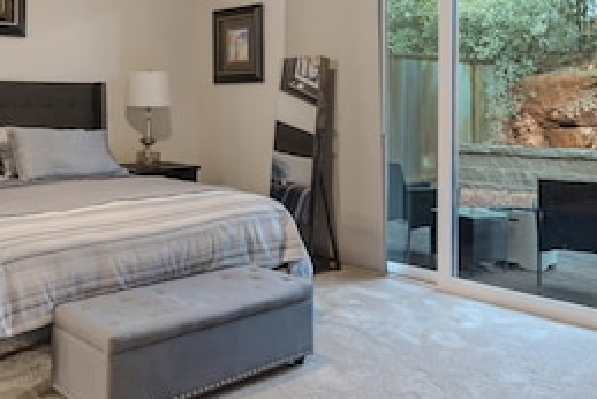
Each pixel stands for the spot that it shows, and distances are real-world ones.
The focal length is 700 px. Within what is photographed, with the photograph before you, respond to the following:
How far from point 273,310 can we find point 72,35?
3013 mm

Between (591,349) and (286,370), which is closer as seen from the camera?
(286,370)

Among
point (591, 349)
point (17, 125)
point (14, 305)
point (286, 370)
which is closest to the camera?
point (14, 305)

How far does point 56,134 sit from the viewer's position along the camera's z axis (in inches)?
172

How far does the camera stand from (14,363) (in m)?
3.03

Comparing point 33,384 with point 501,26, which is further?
point 501,26

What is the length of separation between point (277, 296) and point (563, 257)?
7.03 ft

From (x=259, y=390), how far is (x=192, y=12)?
3812 mm

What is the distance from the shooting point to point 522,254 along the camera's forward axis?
4.60m

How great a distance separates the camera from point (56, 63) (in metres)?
4.88

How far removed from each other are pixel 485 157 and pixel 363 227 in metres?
0.94

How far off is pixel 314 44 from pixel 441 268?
1.73 m

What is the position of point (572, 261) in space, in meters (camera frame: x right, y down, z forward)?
(1.48, 0.31, 4.47)

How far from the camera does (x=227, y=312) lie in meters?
2.80

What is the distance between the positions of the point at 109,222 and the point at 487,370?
178cm

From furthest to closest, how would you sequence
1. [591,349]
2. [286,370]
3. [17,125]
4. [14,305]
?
[17,125]
[591,349]
[286,370]
[14,305]

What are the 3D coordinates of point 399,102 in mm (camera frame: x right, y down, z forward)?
(636, -661, 4865)

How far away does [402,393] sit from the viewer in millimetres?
3097

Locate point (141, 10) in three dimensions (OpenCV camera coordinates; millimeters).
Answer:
(-1271, -1535, 5445)

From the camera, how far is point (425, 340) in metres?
3.77

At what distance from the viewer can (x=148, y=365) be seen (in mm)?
2552

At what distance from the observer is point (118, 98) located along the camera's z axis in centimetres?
539

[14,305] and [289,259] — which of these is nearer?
[14,305]
